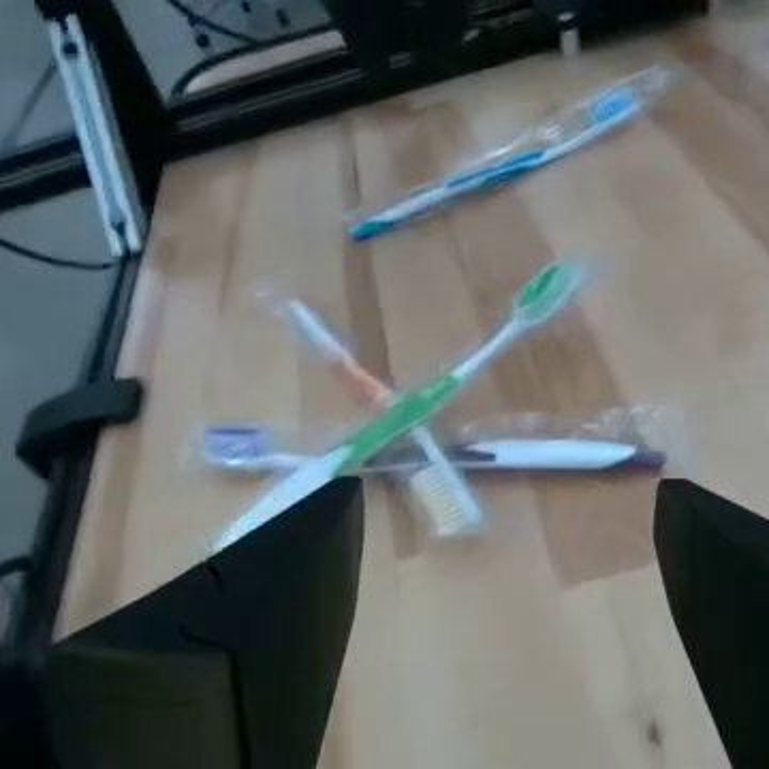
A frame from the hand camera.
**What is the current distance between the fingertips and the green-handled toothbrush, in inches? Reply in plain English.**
I'd put it at 6.8 inches.

